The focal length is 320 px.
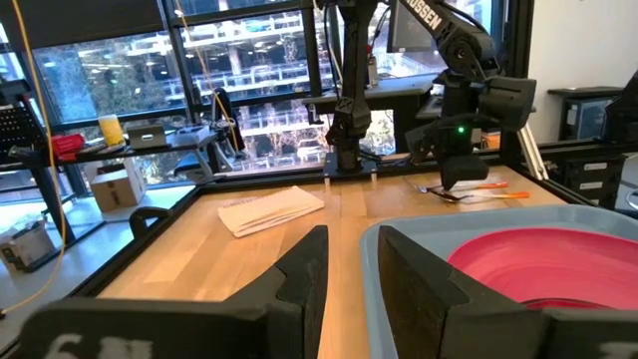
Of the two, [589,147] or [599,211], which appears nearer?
[599,211]

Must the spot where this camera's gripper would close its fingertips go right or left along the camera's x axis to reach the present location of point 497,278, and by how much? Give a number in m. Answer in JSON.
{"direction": "right", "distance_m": 0.188}

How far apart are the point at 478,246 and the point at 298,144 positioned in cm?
290.4

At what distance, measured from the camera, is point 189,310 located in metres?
0.035

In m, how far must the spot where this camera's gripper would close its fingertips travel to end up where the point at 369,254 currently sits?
0.350

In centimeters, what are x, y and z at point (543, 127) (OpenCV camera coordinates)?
(200.1, -49.8, 288.2)

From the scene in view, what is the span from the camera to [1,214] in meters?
3.053

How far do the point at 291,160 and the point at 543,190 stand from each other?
278.2 cm

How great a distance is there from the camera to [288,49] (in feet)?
9.907

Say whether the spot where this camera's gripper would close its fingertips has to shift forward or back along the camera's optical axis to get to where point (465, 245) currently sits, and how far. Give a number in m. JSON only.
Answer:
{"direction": "forward", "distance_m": 0.281}

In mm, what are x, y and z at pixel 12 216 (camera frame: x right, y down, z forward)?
(-2844, 318, 2936)

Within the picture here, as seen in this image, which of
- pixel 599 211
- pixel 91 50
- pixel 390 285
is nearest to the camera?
pixel 390 285

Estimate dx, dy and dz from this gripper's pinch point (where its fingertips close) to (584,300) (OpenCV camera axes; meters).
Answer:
(0.254, 0.100, 0.211)

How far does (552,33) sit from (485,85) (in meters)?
2.911

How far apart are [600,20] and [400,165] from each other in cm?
296.9

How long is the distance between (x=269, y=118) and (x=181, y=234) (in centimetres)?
266.8

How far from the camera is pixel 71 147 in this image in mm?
2022

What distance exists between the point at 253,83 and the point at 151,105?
1068mm

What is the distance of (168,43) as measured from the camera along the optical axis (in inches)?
120.55

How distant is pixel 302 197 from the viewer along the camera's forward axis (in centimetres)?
71.0

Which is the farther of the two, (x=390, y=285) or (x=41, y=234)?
(x=41, y=234)

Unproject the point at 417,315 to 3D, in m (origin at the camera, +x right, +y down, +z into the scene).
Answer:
(0.021, 0.030, 0.071)

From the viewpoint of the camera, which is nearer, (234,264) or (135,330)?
(135,330)

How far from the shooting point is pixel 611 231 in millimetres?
419

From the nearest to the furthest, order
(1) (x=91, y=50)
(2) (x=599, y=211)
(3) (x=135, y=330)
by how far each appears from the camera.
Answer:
(3) (x=135, y=330) → (2) (x=599, y=211) → (1) (x=91, y=50)

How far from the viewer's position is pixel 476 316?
0.164 ft

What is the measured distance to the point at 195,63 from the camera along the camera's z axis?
3105 mm
